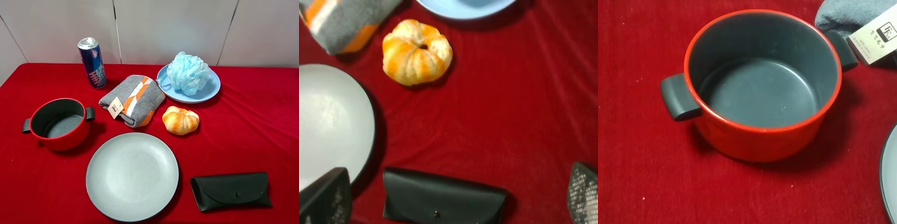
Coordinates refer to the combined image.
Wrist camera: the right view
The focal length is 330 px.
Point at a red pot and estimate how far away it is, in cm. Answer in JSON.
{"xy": [763, 86], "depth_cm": 37.9}
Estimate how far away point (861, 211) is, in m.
0.310
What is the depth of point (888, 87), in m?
0.382
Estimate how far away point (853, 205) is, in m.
0.313
